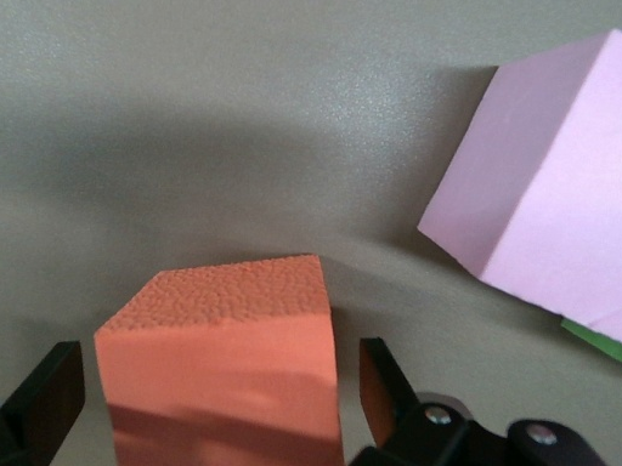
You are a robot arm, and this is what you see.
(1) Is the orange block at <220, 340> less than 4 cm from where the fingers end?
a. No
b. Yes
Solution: a
